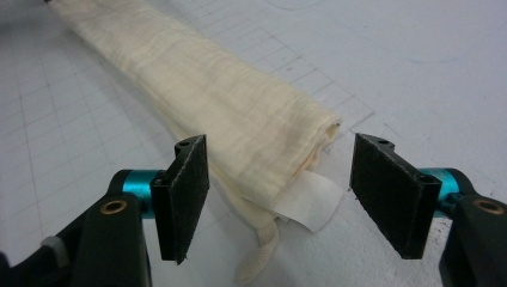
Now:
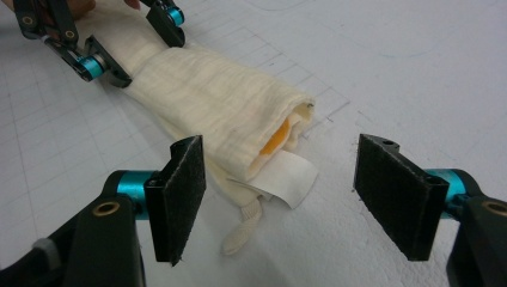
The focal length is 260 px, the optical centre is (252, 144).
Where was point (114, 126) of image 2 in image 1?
[124, 133]
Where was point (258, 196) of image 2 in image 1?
[276, 218]
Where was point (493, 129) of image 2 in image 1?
out of view
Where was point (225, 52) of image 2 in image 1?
[240, 54]
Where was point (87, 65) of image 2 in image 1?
moved
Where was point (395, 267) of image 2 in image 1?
out of view
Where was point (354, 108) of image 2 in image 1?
[380, 119]
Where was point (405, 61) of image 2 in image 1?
[436, 68]
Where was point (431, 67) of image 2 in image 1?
[465, 75]
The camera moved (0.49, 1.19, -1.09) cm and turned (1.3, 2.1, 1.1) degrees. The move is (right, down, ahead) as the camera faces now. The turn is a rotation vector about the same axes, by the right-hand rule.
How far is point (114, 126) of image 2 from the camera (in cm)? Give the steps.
Same point in image 1: (124, 133)
Lens distortion: small
With the camera's turn undone = (124, 133) rotated by (-1.3, -2.1, -1.1) degrees = (112, 141)
Parallax in y = 141 − 126 = 15 px
Pixels from centre = 141 − 144 = -3 px
Depth = (focal length × move down − pixels from centre × move ahead) ÷ parallax = (260 × 1.19 − (-3) × (-1.09)) ÷ 15 = (309.4 − 3.27) ÷ 15 = 306.13 ÷ 15 = 20.4 cm
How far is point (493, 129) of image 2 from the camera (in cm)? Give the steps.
Same point in image 1: out of view, so can't triangulate
Estimated depth ≈ 16.4 cm
